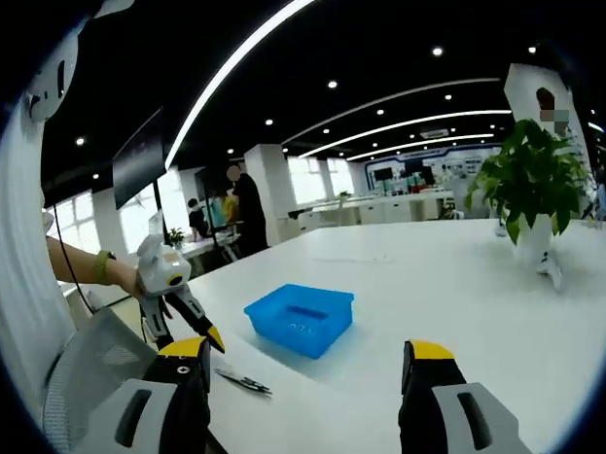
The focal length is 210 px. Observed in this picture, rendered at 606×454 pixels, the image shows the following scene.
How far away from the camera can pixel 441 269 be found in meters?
0.412

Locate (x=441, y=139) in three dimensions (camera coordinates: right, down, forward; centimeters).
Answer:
(351.0, -233.7, 407.0)

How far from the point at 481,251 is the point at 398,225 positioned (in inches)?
23.66

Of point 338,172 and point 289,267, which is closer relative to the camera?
point 289,267

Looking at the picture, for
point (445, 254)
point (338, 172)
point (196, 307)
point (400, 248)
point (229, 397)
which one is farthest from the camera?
point (338, 172)

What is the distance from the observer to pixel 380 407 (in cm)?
14.1

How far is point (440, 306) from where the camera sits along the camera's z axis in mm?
283

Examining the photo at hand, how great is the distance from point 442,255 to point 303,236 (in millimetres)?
873

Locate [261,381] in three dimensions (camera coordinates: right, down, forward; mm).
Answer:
(-58, 208, 218)

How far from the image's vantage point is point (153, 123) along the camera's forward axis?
2.198 feet

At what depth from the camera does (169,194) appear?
3801 mm

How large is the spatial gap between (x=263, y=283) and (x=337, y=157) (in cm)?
538.0

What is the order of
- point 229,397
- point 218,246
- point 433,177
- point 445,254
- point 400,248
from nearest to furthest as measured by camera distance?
1. point 229,397
2. point 445,254
3. point 400,248
4. point 218,246
5. point 433,177

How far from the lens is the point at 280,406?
0.170 metres

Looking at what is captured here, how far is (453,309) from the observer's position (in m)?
0.260

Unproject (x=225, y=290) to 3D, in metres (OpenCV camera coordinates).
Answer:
(-0.253, 0.201, 0.610)

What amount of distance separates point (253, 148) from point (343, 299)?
451.4cm

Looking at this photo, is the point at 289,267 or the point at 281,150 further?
the point at 281,150

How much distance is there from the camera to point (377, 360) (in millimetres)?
217

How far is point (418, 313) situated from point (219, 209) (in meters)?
1.995

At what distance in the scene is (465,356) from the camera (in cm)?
15.9

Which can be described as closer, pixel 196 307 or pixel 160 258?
pixel 160 258

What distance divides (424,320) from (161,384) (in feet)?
1.134
